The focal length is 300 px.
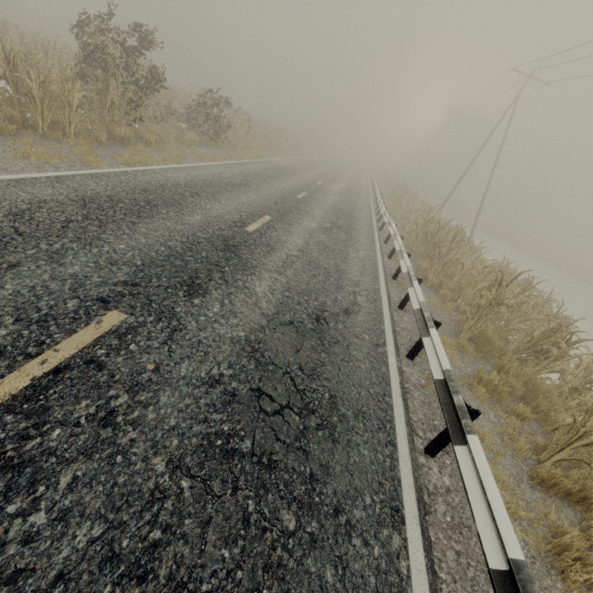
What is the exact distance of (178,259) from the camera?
475 cm

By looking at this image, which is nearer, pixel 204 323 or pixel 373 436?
pixel 373 436

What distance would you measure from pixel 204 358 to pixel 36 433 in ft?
4.85

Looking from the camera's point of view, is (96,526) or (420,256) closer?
(96,526)

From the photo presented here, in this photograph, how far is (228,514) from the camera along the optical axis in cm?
221

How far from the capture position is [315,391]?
3.62 meters

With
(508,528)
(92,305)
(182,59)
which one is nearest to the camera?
(508,528)

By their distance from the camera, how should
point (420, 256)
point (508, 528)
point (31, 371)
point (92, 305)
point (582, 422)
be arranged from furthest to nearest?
point (420, 256) → point (582, 422) → point (92, 305) → point (31, 371) → point (508, 528)

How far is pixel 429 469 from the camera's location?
3.58 meters

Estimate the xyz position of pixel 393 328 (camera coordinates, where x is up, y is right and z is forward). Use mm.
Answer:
(-658, 1994, 6105)

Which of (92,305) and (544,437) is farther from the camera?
(544,437)

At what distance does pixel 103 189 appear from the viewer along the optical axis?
19.6 ft

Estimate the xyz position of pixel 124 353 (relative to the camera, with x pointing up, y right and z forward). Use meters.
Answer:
(-0.57, -1.71, 2.96)

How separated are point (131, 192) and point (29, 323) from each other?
4426 millimetres

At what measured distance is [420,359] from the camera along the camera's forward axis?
5.70m

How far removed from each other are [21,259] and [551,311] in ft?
41.7

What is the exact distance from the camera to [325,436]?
3.15 metres

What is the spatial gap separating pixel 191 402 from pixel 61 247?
2.89m

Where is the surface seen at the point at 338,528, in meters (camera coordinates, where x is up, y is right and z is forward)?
(-1.93, 0.35, 2.47)
